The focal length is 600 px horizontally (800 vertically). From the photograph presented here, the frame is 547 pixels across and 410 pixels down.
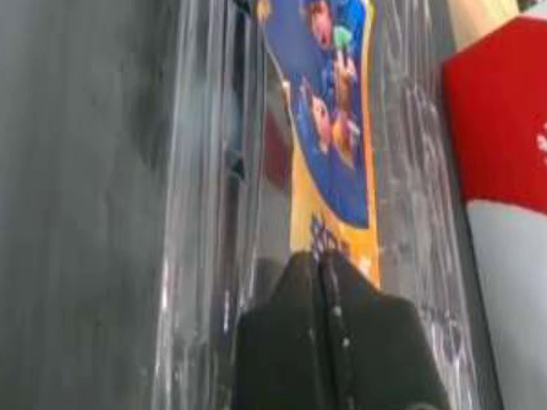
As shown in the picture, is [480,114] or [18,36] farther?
[480,114]

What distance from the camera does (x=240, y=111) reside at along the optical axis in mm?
174

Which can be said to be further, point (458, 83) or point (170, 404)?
point (458, 83)

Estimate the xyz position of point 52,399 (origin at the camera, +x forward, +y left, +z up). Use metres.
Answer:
(0.104, 0.039, -0.026)

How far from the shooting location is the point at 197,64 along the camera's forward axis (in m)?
0.17

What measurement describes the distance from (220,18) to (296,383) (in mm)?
99

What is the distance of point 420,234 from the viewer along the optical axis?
0.27 m

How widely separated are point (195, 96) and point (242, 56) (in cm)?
2.2

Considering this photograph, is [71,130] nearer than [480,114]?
Yes

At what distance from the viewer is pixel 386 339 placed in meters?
0.12

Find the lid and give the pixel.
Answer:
(317, 93)

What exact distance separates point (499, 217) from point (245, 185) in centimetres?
18.1

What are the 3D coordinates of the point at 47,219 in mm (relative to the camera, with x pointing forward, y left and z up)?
(114, 44, -2)

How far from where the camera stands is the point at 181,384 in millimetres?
138

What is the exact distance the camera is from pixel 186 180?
15.6cm

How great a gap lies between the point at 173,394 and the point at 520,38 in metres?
0.26

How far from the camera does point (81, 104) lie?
0.13m

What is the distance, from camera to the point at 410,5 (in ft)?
1.12
